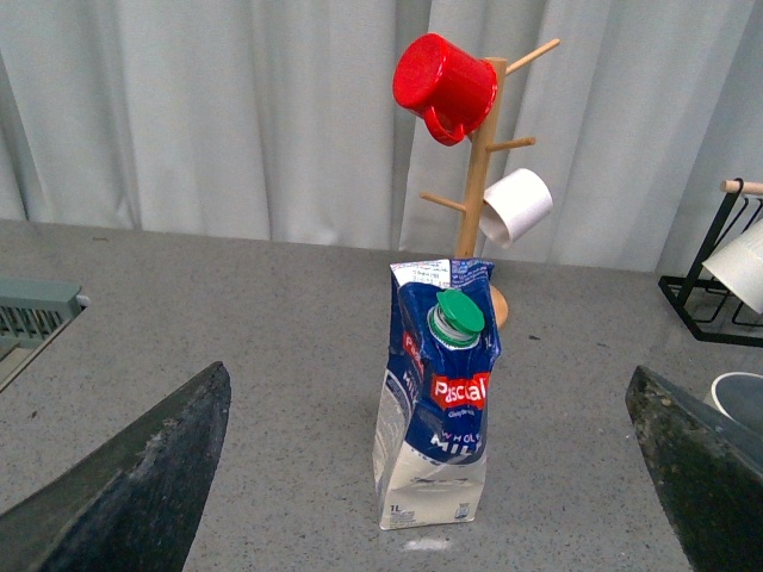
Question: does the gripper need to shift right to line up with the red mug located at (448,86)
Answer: yes

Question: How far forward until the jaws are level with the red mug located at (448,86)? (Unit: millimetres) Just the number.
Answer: 359

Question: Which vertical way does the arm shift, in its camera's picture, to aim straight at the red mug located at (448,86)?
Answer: up

